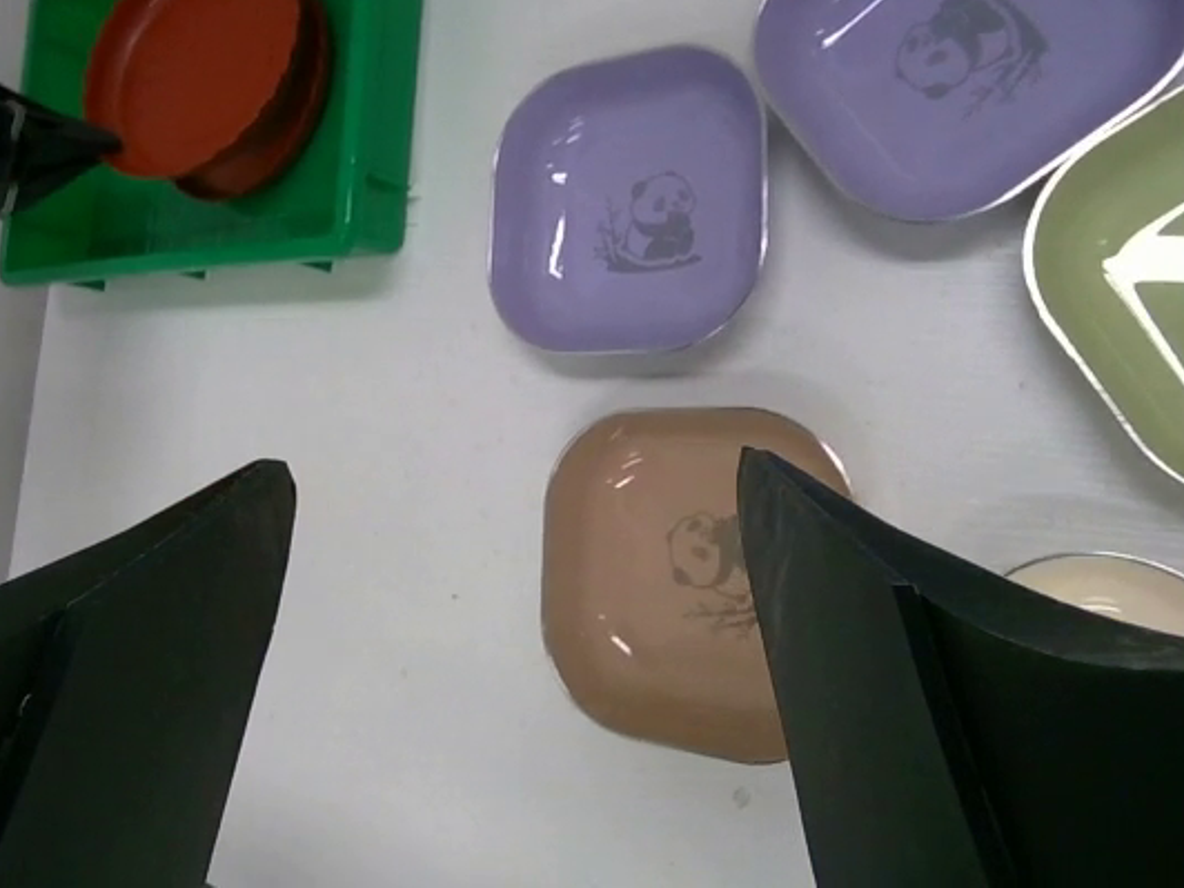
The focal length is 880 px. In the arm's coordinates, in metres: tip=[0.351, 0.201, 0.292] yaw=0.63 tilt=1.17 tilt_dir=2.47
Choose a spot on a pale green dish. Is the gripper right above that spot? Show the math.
Pale green dish: at (1142, 230)
Going straight down, the gripper lands at: (872, 515)
Offset right in the picture ≈ 0.109 m
Offset up in the picture ≈ 0.100 m
Picture right, in the arm's axes = (cos(yaw), sin(yaw)) = (cos(0.63), sin(0.63)) = (0.808, 0.589)
Picture up, in the arm's axes = (-sin(yaw), cos(yaw)) = (-0.589, 0.808)
Move = offset right × picture right + offset up × picture up = 0.109 × (0.808, 0.589) + 0.100 × (-0.589, 0.808) = (0.029, 0.145) m
Target = tip + move = (0.351, 0.201) + (0.029, 0.145) = (0.380, 0.346) m
Length of the move = √(0.029² + 0.145²) = 0.148 m
Lined up (within 0.02 m)? 0.148 ≥ 0.02, so no
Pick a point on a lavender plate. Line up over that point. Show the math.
Lavender plate: at (998, 3)
Going straight down, the gripper lands at: (872, 515)
Offset right in the picture ≈ 0.073 m
Offset up in the picture ≈ 0.207 m
Picture right, in the arm's axes = (cos(yaw), sin(yaw)) = (cos(0.63), sin(0.63)) = (0.808, 0.589)
Picture up, in the arm's axes = (-sin(yaw), cos(yaw)) = (-0.589, 0.808)
Move = offset right × picture right + offset up × picture up = 0.073 × (0.808, 0.589) + 0.207 × (-0.589, 0.808) = (-0.063, 0.210) m
Target = tip + move = (0.351, 0.201) + (-0.063, 0.210) = (0.288, 0.411) m
Length of the move = √((-0.063)² + 0.210²) = 0.219 m
Already lined up (within 0.02 m)? 0.219 ≥ 0.02, so no
